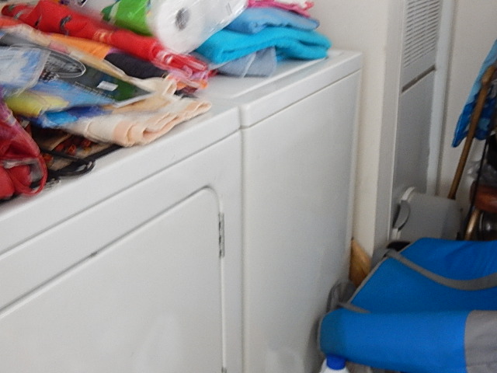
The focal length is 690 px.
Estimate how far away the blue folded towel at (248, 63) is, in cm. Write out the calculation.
Edges: (216, 72), (275, 50)
Physical size ≈ 14.7 cm
Size in the image = √((275 − 216)² + (72 − 50)²) = 63 px
Distance = focal length × physical size / size in the image = 690 × 14.7 / 63 = 161.0 cm
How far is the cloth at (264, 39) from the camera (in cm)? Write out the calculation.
Edges: (194, 51), (331, 45)
Physical size ≈ 34.1 cm
Size in the image = √((331 − 194)² + (51 − 45)²) = 137 px
Distance = focal length × physical size / size in the image = 690 × 34.1 / 137 = 171.7 cm
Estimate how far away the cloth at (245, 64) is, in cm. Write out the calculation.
Edges: (216, 72), (275, 52)
Physical size ≈ 14.6 cm
Size in the image = √((275 − 216)² + (72 − 52)²) = 62 px
Distance = focal length × physical size / size in the image = 690 × 14.6 / 62 = 162.5 cm
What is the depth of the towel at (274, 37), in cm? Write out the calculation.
Edges: (194, 50), (330, 42)
Physical size ≈ 33.9 cm
Size in the image = √((330 − 194)² + (50 − 42)²) = 136 px
Distance = focal length × physical size / size in the image = 690 × 33.9 / 136 = 172.0 cm
